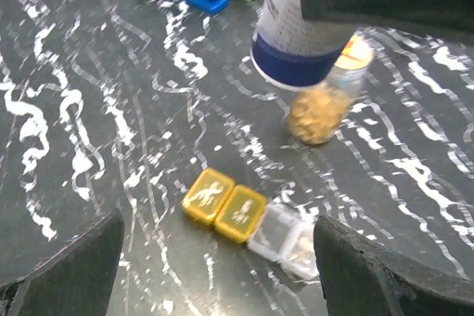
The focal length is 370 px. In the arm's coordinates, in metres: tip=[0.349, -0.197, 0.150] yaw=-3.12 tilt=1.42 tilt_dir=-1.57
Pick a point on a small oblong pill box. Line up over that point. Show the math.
Small oblong pill box: at (207, 195)
Going straight down, the gripper lands at: (194, 301)
Offset right in the image ≈ 0.006 m
Offset up in the image ≈ 0.075 m
Image right, in the arm's axes = (cos(yaw), sin(yaw)) = (cos(-3.12), sin(-3.12)) = (-1.000, -0.022)
Image up, in the arm's axes = (-sin(yaw), cos(yaw)) = (0.022, -1.000)
Move = offset right × image right + offset up × image up = 0.006 × (-1.000, -0.022) + 0.075 × (0.022, -1.000) = (-0.004, -0.075) m
Goal = tip + move = (0.349, -0.197) + (-0.004, -0.075) = (0.345, -0.272) m
Length of the move = √((-0.004)² + (-0.075)²) = 0.075 m
Lined up already (within 0.02 m)? 0.075 ≥ 0.02, so no
